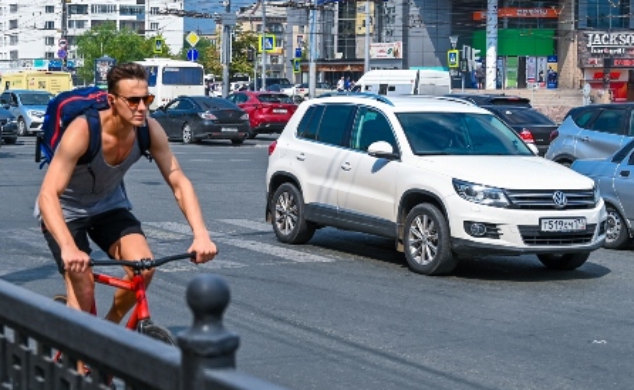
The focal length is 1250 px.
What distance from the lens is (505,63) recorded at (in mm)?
75466

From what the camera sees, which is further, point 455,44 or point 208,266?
point 455,44

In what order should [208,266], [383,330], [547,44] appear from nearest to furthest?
[383,330], [208,266], [547,44]

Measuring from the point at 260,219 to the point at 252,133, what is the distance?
26.8 metres

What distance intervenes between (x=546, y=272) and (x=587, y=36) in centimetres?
6197

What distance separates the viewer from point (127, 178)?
76.3 ft

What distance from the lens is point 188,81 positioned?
168ft

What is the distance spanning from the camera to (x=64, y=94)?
5.96m

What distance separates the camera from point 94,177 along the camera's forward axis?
6.02 metres

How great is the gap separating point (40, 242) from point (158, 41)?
6000cm

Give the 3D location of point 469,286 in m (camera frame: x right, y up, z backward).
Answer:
(1.36, -0.82, -11.32)

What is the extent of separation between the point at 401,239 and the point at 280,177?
233 centimetres

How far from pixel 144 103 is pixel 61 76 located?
175ft

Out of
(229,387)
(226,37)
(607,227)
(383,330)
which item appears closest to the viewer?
(229,387)

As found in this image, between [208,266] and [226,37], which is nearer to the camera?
[208,266]

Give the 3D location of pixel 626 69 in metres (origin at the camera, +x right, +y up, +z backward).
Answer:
(17.60, 7.20, -72.09)

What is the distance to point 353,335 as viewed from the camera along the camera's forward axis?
28.7ft

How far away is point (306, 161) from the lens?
13692mm

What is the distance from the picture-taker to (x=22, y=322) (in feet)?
9.79

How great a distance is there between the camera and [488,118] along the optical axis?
1331cm

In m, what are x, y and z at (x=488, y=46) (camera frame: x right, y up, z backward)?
(9.80, 8.52, -71.83)

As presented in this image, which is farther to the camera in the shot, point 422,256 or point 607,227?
point 607,227

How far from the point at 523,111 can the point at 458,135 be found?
19309mm
